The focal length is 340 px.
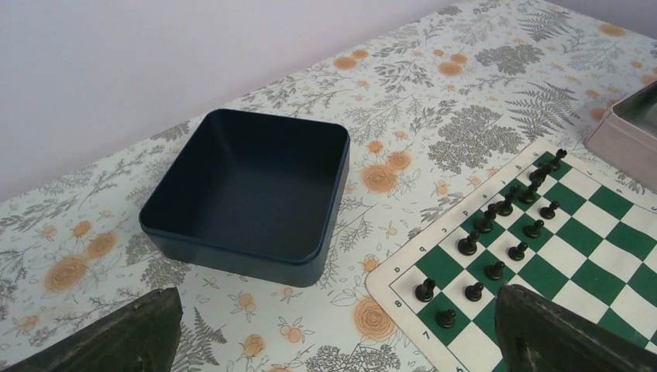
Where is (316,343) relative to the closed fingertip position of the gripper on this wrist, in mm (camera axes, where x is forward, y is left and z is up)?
(209, 14, -110)

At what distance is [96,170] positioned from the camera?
1.448 ft

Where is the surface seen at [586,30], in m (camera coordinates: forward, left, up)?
(0.648, -0.501, 0.302)

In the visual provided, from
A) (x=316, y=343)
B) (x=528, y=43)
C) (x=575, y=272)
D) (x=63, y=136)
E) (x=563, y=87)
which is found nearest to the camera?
(x=316, y=343)

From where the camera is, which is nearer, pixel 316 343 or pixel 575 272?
pixel 316 343

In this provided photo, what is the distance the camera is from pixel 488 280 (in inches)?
13.29

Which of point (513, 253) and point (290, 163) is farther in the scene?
point (290, 163)

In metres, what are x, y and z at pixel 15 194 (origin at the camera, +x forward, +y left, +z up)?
(0.432, 0.410, -0.013)

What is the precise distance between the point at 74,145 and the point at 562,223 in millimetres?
615

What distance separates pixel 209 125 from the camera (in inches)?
16.53

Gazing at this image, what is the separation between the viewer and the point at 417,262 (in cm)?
35.1

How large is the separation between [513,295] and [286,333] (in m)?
0.27

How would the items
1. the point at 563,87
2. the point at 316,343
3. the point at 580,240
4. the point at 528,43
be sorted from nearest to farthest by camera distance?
the point at 316,343 → the point at 580,240 → the point at 563,87 → the point at 528,43

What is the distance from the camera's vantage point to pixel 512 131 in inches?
18.69

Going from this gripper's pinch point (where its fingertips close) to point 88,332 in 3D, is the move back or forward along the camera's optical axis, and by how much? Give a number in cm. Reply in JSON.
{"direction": "back", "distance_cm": 2.8}

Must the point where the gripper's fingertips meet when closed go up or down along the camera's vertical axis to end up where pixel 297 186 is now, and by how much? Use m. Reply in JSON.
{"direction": "up", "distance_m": 0.033}

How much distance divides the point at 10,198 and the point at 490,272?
1.931 feet

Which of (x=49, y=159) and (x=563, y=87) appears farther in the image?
(x=563, y=87)

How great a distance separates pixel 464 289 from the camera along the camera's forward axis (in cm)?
33.2

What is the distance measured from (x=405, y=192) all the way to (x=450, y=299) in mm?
135

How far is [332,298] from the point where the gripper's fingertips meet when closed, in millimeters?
247

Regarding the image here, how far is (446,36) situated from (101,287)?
0.68 meters

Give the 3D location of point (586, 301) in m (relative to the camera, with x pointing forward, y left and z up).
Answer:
(0.322, -0.249, -0.113)

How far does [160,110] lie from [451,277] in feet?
1.46

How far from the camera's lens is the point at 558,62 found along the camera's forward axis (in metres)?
0.58

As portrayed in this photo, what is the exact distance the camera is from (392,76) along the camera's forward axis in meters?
0.56

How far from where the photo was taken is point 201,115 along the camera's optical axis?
0.51 meters
